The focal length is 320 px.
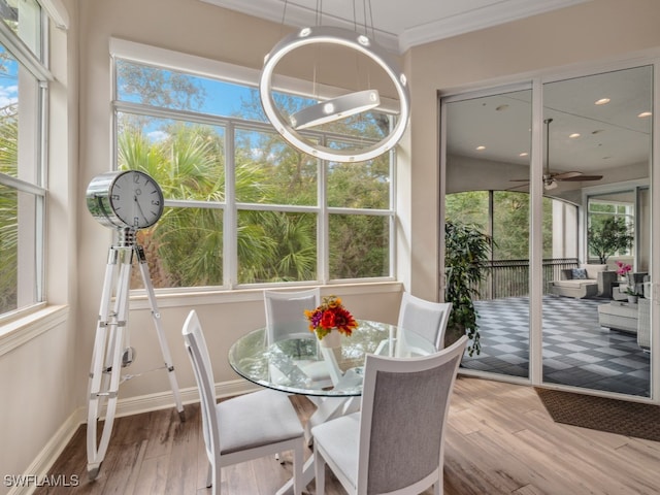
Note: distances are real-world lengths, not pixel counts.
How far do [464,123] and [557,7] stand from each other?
1128 mm

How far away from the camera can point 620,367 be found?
282cm

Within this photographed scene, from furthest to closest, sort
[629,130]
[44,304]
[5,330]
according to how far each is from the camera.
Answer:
[629,130], [44,304], [5,330]

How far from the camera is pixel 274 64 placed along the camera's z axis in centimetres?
165

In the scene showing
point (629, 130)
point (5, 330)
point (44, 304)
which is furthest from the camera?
point (629, 130)

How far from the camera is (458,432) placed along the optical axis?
2.30 meters

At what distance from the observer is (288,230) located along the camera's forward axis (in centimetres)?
316

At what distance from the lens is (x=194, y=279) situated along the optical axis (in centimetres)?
279

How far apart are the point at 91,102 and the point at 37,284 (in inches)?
53.9

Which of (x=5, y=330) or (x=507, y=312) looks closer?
(x=5, y=330)

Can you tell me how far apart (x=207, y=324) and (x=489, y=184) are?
3.05 meters

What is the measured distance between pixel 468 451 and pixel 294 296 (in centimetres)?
162

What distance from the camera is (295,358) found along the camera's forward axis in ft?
6.00

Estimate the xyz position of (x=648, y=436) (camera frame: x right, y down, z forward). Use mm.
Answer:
(2229, 1326, 2234)

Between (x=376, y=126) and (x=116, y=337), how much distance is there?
3.10 meters

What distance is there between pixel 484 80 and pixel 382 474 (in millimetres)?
3338

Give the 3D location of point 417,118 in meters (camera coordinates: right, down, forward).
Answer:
(0.91, -1.35, 3.31)

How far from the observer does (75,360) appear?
2.39 meters

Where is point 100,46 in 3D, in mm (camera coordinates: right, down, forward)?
(-1743, -1523, 2422)

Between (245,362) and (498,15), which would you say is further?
(498,15)

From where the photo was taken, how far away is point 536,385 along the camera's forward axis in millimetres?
3023

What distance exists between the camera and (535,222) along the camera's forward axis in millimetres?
3055

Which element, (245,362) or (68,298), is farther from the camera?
(68,298)
